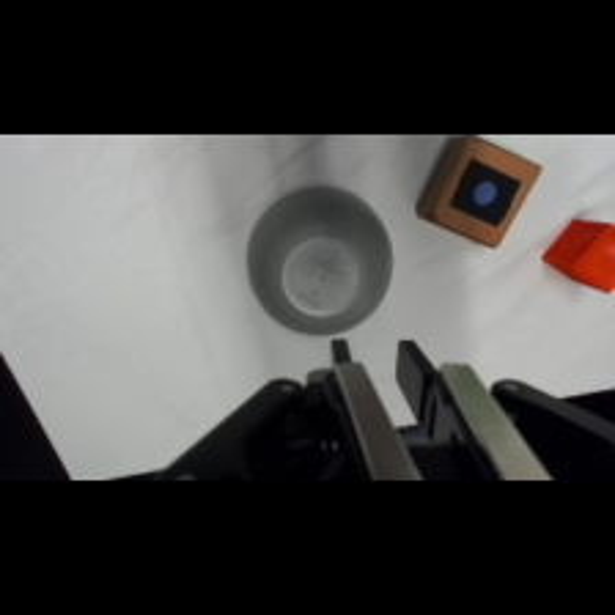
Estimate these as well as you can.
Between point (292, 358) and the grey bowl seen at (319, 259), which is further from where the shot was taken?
point (292, 358)
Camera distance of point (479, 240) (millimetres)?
364 mm
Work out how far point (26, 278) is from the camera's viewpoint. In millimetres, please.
404 mm
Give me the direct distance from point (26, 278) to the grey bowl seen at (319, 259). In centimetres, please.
36.2 cm
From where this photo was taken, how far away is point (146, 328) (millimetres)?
430 mm
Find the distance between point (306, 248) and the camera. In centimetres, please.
33.3 cm
